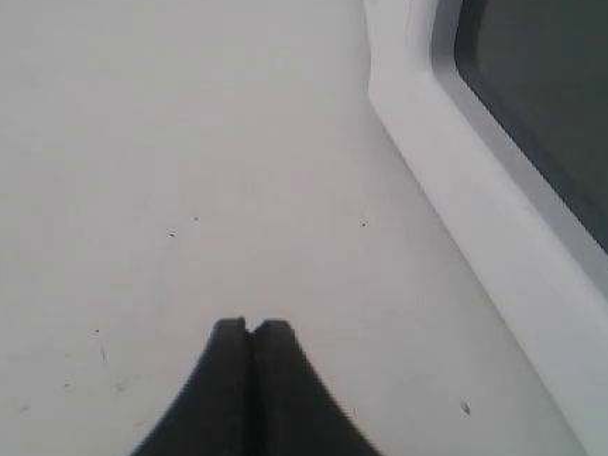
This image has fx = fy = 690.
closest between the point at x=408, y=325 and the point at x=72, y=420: point at x=72, y=420
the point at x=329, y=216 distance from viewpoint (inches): 12.8
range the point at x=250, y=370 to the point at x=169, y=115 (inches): 11.9
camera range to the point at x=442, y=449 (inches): 9.6
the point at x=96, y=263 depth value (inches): 11.7
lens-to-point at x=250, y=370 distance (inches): 3.8
